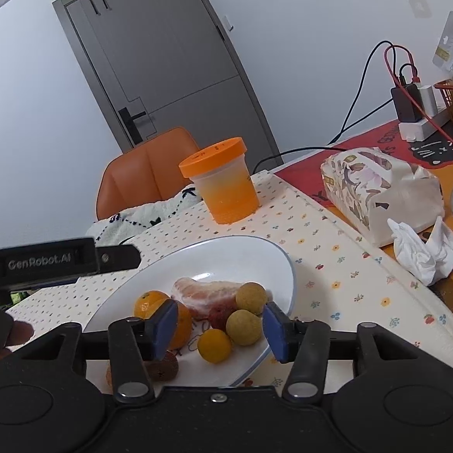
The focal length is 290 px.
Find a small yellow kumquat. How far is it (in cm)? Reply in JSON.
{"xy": [215, 345], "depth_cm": 19.4}
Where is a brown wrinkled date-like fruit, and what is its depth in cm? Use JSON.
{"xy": [166, 369], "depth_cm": 19.6}
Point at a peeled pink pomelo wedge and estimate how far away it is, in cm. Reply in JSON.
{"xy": [199, 295], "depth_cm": 25.0}
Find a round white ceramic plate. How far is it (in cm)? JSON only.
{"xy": [273, 253], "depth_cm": 24.0}
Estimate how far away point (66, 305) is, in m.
0.431
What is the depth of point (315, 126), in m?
1.206
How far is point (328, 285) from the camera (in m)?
0.228
